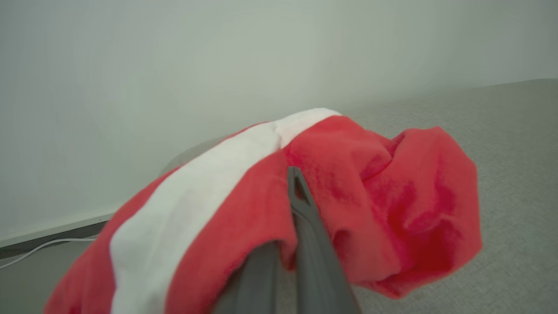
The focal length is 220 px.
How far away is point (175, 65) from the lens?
1.144 feet

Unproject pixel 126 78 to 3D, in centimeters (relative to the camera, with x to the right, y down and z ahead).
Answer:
(-24.8, -12.5, 34.3)

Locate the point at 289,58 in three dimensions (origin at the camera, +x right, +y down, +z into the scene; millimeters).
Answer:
(19, -173, 384)

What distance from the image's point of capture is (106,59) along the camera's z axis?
0.320 metres

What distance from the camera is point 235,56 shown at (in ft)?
1.184

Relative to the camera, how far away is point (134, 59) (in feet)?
1.081

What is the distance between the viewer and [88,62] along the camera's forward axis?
31.6 centimetres

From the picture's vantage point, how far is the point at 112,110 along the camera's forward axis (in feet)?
1.204

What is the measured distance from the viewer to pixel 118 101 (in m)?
0.361

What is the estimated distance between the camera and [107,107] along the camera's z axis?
36.1 centimetres

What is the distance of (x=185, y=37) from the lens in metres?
0.326

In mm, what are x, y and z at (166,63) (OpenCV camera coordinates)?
(-182, -148, 345)

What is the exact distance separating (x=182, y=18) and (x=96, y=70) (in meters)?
0.162
